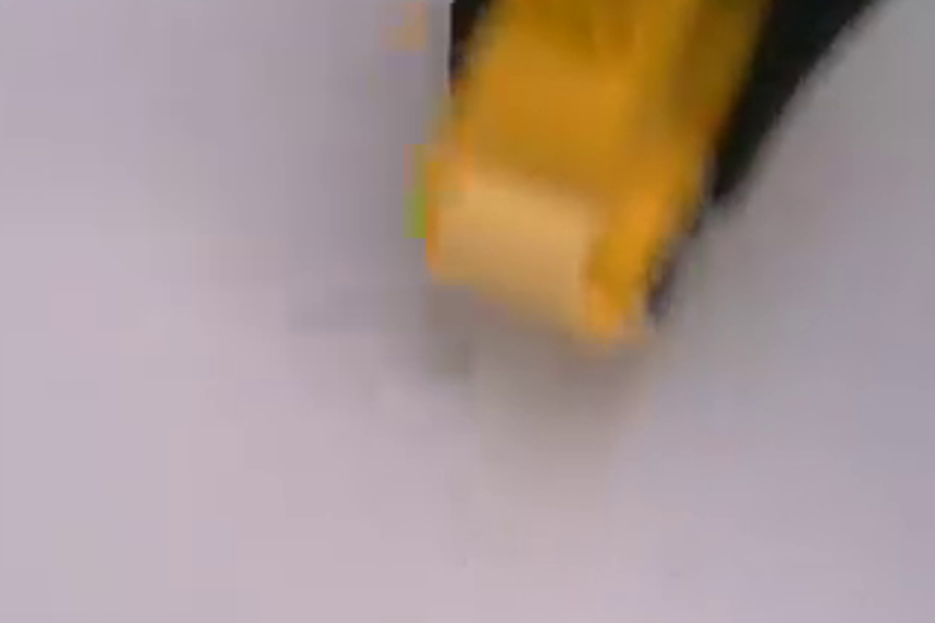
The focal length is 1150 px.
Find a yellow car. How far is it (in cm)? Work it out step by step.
Location: (565, 166)
Edge pixels: (466, 64), (706, 169)
Span in the image = sqrt((706 - 466)**2 + (169 - 64)**2) = 262 px
True span ~ 5.3 cm
Depth = focal length * true span / span in the image = 1150 * 5.3 / 262 = 23.3 cm
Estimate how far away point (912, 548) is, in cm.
25.7
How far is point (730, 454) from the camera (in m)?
0.272
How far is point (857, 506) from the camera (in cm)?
26.3
